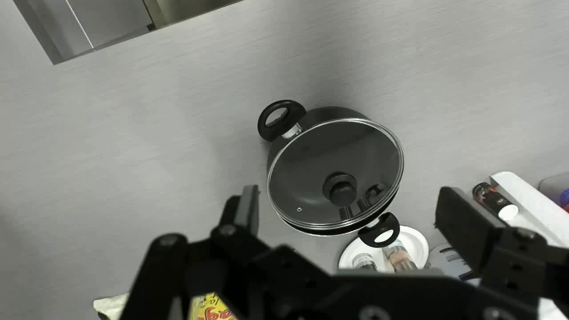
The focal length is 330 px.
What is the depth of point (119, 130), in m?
0.612
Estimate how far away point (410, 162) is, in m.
0.704
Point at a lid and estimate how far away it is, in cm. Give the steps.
Pixel: (307, 171)
Opposite edges: (267, 176), (401, 176)
Apparent size = 401 - 267 = 134 px
True size: about 23.5 cm
Depth = focal length * true size / apparent size = 330 * 23.5 / 134 = 57.9 cm
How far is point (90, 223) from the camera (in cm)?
70.5
